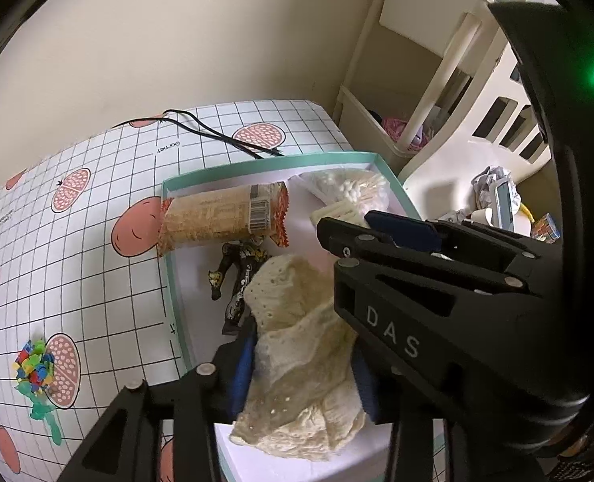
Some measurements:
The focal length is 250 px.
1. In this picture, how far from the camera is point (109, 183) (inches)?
8.7 inches.
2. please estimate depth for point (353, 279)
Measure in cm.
7.0 centimeters.
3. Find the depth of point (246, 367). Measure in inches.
3.3 inches.
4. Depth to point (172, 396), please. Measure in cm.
6.2 centimeters.
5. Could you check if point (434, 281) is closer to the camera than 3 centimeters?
No.
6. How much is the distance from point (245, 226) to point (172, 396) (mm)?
107 millimeters.
